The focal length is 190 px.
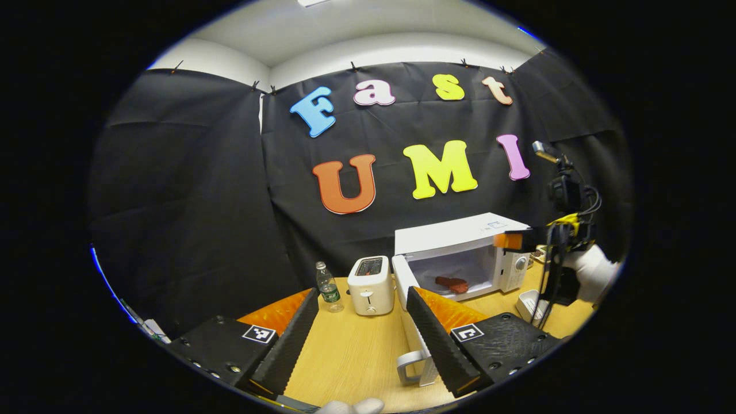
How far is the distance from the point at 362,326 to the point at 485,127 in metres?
1.147

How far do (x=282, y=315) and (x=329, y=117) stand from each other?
96.4 centimetres

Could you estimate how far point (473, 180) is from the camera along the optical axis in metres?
0.788

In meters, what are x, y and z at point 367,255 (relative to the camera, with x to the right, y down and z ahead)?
(0.009, 0.252, 0.852)

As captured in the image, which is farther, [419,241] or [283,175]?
[283,175]

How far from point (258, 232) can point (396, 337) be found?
0.718m

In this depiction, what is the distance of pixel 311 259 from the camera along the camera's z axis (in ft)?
2.900

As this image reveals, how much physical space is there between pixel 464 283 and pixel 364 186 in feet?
2.025

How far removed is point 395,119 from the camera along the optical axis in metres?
0.806

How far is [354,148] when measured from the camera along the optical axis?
0.834 meters

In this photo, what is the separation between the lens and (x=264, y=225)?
2.479ft

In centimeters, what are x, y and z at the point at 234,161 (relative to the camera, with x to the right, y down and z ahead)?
(-58.3, -24.2, 64.1)

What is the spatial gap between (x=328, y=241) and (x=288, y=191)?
0.331 metres

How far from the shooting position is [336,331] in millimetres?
419

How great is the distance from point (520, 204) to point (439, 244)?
0.751 metres

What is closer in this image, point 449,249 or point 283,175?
point 449,249

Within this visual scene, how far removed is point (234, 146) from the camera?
0.635 m

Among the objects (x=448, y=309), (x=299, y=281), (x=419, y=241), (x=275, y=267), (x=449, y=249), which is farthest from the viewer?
(x=299, y=281)

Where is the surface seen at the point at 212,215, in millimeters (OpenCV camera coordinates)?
(-604, 27, 536)

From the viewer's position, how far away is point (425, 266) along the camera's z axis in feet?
1.958

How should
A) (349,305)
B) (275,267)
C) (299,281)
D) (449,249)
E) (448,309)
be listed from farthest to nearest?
1. (299,281)
2. (275,267)
3. (349,305)
4. (449,249)
5. (448,309)

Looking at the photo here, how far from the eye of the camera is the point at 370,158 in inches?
32.60

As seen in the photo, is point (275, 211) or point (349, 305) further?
point (275, 211)
